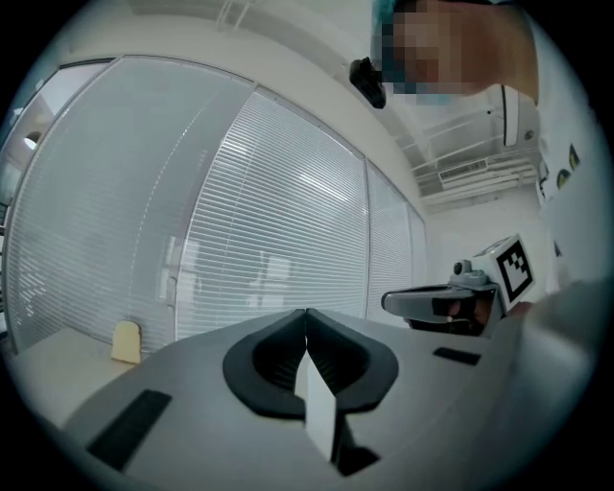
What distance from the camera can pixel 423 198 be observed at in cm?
235.9

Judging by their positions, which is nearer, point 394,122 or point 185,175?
point 185,175

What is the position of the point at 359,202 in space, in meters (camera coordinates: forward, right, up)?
(1.036, 0.397, 0.309)

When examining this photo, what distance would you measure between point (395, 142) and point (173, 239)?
325.1 cm

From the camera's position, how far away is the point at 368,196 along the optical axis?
1.125 m

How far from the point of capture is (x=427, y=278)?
90.24 inches

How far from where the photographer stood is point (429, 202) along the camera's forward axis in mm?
2377

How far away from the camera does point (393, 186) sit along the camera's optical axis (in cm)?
154.8

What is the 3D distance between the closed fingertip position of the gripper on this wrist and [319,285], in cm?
64.6

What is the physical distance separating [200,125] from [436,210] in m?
3.814

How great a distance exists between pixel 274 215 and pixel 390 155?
81.61 inches

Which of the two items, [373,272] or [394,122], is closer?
[373,272]

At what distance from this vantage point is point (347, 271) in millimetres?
863

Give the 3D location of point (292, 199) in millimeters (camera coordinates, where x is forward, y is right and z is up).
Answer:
(709, -74, 221)

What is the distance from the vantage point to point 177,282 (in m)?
0.392

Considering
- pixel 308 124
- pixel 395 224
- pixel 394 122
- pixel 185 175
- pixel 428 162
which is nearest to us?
pixel 185 175

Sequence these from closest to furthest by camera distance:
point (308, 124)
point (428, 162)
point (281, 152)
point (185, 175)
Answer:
point (185, 175), point (281, 152), point (308, 124), point (428, 162)

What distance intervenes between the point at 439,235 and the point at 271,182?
10.884 ft

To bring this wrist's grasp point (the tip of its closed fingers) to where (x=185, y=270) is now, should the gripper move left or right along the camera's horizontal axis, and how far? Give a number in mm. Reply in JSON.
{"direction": "left", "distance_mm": 431}

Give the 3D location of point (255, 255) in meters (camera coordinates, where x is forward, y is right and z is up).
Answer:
(0.574, -0.210, -0.049)

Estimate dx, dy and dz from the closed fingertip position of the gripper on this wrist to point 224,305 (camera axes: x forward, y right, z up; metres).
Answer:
(0.364, -0.317, -0.179)

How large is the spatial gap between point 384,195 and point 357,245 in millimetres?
769

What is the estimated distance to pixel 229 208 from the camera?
533 millimetres

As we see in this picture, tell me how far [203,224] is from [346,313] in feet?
2.842

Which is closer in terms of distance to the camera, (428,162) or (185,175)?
(185,175)

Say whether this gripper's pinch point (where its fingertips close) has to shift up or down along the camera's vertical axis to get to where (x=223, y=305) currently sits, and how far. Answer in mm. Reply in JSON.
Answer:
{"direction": "down", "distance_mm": 178}

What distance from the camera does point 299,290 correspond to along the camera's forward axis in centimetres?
66.6
